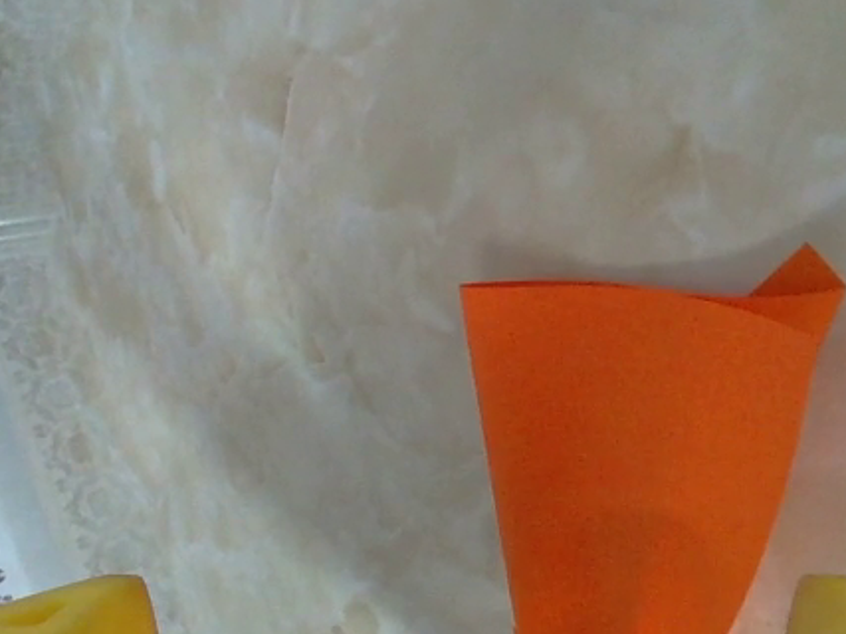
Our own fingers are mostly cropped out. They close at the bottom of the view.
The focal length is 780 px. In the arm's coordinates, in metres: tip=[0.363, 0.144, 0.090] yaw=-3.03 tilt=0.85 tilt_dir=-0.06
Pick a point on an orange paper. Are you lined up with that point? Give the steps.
Orange paper: pixel (640, 407)
Going straight down, the gripper lands at: (782, 425)
Offset right in the picture ≈ -0.029 m
Offset up in the picture ≈ -0.005 m (as if seen from straight overhead; perspective puts the point's pixel above the landing spot)
Picture right, in the arm's axes = (cos(yaw), sin(yaw)) = (cos(-3.03), sin(-3.03)) = (-0.994, -0.111)
Picture up, in the arm's axes = (-sin(yaw), cos(yaw)) = (0.111, -0.994)
Move = offset right * picture right + offset up * picture up = -0.029 * (-0.994, -0.111) + (-0.005) * (0.111, -0.994) = (0.028, 0.008) m
Target = tip + move = (0.363, 0.144) + (0.028, 0.008) = (0.391, 0.152) m
Distance to move = sqrt(0.028^2 + 0.008^2) = 0.029 m
Lined up (within 0.02 m)? 0.029 >= 0.02, so no
